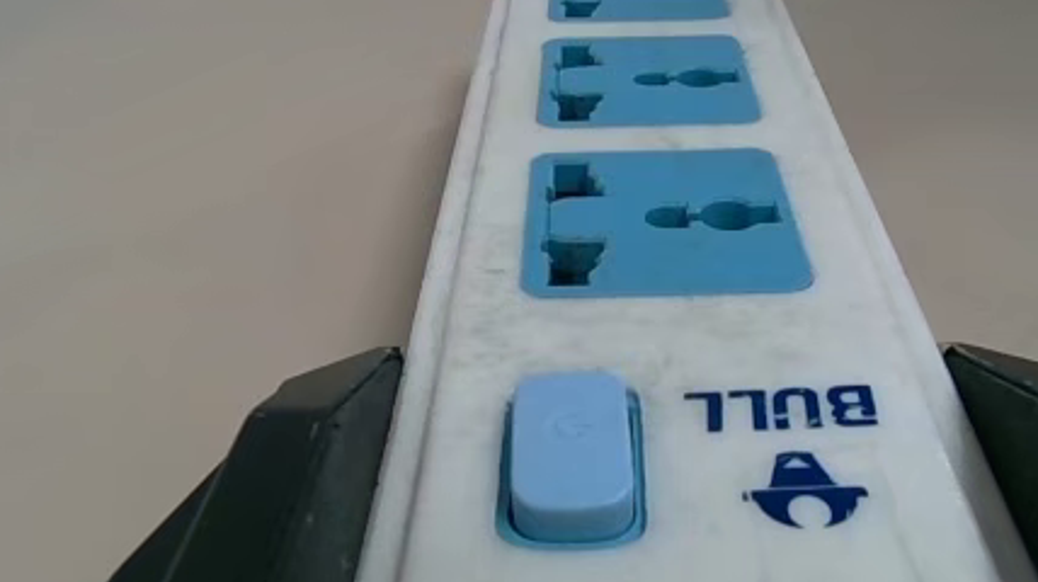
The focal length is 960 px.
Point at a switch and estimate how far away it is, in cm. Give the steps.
Location: (573, 491)
Edge pixels: (510, 457), (636, 457)
Size in the image = 636 − 510 = 126 px
Actual size ≈ 1.1 cm
Distance from the camera = focal length × actual size ÷ size in the image = 960 × 1.1 ÷ 126 = 8.4 cm
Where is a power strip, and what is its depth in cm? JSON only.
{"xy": [692, 563], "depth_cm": 7.9}
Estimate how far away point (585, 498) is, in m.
0.079
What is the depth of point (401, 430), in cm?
9.1
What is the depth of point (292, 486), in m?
0.071
